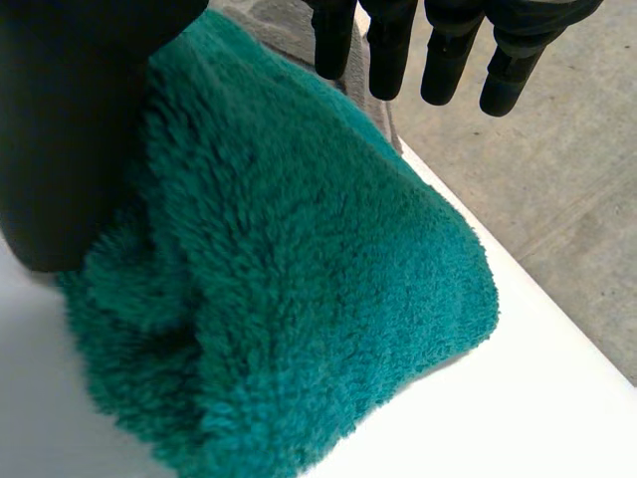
<question>Report the depth value at point column 580, row 278. I need it in inches. Just the number.</question>
<answer>22.5</answer>
<question>What's the camera's distance to point column 509, row 253? I need it in inches. Just the number.</question>
<answer>25.1</answer>
<question>Could you estimate how far point column 568, row 409 is from the camera? I need it in inches. Just the number.</question>
<answer>10.5</answer>
<question>Could you work out the distance between point column 520, row 419 and point column 610, row 460? I need it in inches. Just the number.</question>
<answer>3.9</answer>
<question>Estimate the distance between the camera and point column 520, row 419. I need it in inches. Just the number.</question>
<answer>8.2</answer>
<question>How distant is point column 568, row 409 from point column 509, row 253? I need it in inches. Just the number.</question>
<answer>16.0</answer>
<question>Depth estimate for point column 610, row 460, please. I need it in inches. Just the number.</question>
<answer>9.8</answer>
